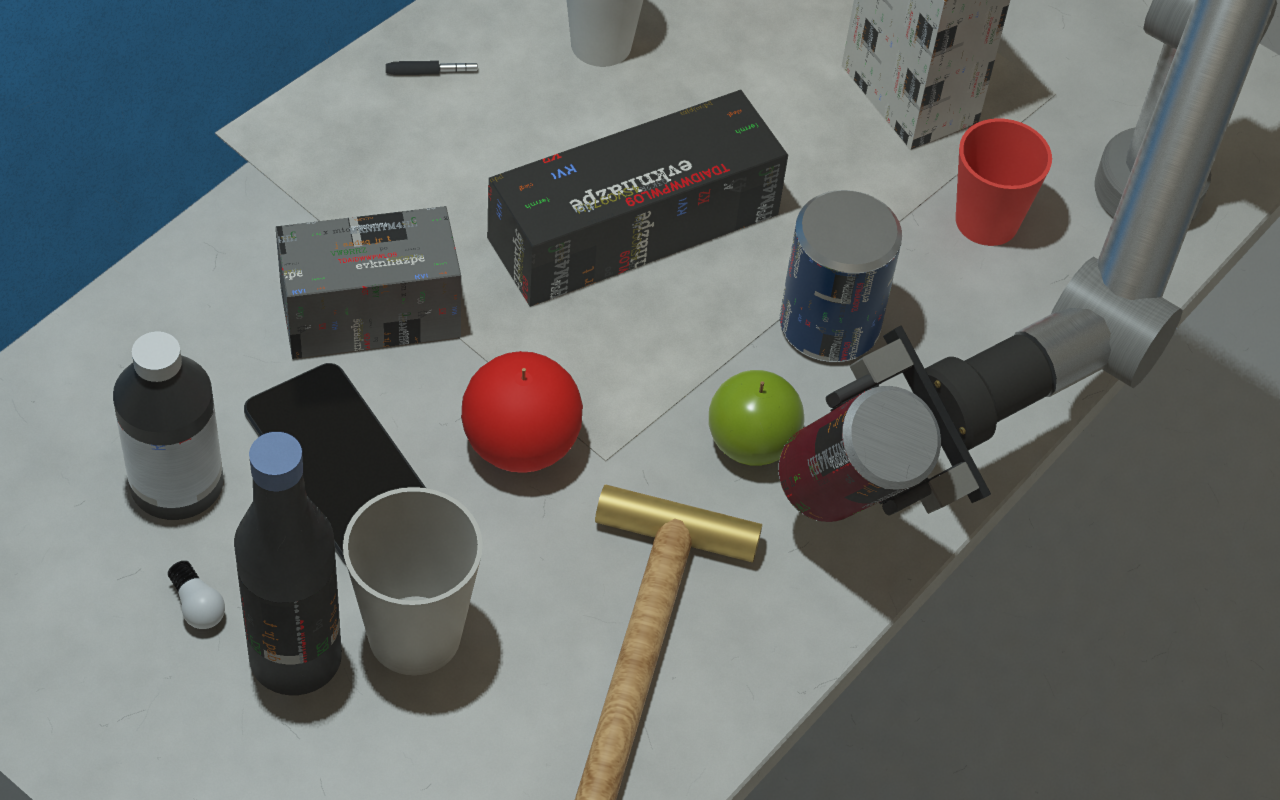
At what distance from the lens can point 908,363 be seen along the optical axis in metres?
1.598

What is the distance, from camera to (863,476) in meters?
1.521

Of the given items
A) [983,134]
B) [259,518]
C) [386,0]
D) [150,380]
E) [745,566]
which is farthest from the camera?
[386,0]

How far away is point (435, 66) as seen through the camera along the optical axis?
1.897 meters

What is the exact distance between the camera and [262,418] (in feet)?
5.571

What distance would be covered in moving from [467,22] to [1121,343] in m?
0.607

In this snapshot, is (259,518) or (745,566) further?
(745,566)

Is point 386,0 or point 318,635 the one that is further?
point 386,0

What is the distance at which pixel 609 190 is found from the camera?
1.757 m

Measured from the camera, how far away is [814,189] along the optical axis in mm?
1861

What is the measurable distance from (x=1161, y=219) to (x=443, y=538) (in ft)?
1.693

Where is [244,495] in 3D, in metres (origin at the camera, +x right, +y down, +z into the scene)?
(-0.268, 0.065, 1.670)

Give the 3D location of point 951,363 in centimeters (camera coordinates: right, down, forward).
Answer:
(20.2, -2.4, 160.2)

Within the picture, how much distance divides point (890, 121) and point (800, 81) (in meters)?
0.080

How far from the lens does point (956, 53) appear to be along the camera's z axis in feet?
5.973

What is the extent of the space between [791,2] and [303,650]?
0.725m

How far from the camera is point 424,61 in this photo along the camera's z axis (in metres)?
1.898
